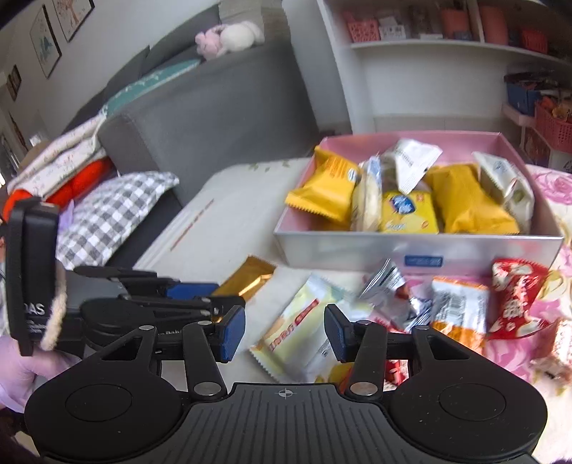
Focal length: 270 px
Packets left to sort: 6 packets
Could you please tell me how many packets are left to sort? 6 packets
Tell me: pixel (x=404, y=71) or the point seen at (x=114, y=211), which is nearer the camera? point seen at (x=114, y=211)
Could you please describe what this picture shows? A tabletop holds a box of colourful snack packets with more packets scattered in front of it, alongside a black game controller and a dark gripper, with a grey sofa in the background.
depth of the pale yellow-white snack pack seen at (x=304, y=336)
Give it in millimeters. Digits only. 187
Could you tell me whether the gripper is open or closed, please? The gripper appears to be open.
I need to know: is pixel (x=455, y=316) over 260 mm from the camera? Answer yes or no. No.
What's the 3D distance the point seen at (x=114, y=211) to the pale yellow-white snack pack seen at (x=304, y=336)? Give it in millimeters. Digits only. 380
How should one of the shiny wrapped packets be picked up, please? Gently, without crushing it.
